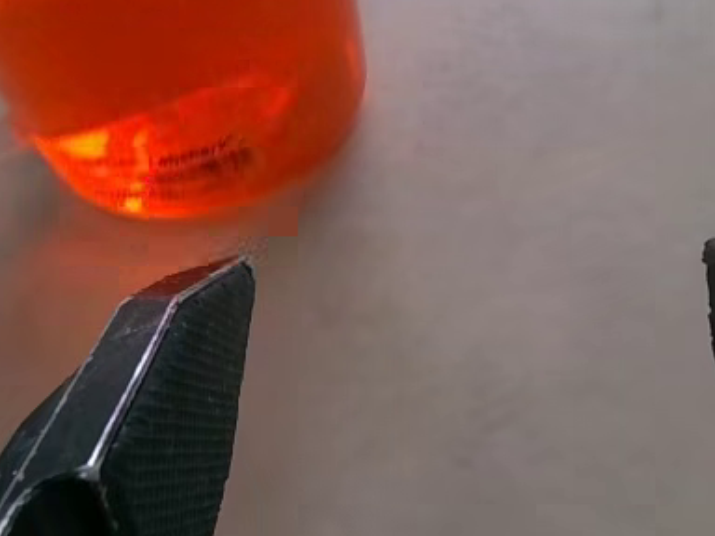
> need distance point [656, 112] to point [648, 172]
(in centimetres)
~2 centimetres
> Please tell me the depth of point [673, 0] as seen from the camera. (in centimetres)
~20 centimetres
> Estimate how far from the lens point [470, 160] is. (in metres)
~0.18 metres
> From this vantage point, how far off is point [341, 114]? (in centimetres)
~18 centimetres
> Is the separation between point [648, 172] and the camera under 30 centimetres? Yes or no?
yes
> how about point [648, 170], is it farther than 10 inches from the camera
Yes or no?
no
